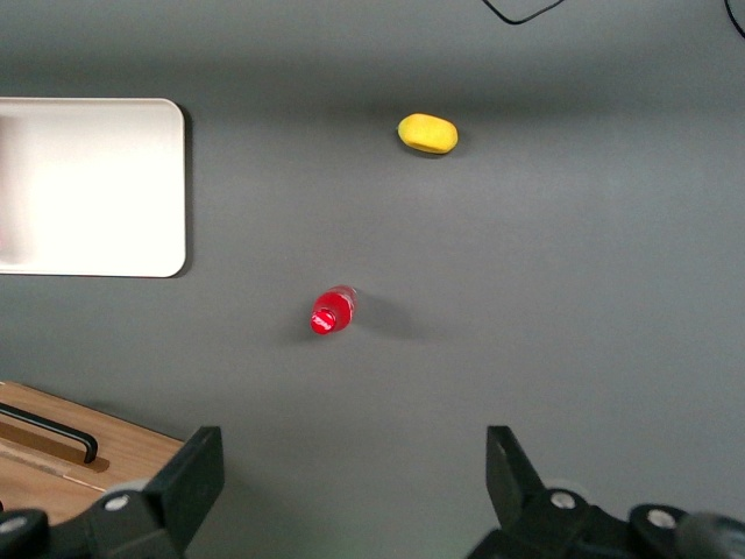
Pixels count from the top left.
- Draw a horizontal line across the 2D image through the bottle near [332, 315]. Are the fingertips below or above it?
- Below
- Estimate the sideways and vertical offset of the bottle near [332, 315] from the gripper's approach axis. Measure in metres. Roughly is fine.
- Left: 0.04m, then down: 0.03m
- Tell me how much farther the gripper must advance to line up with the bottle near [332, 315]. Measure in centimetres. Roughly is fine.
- Approximately 36cm
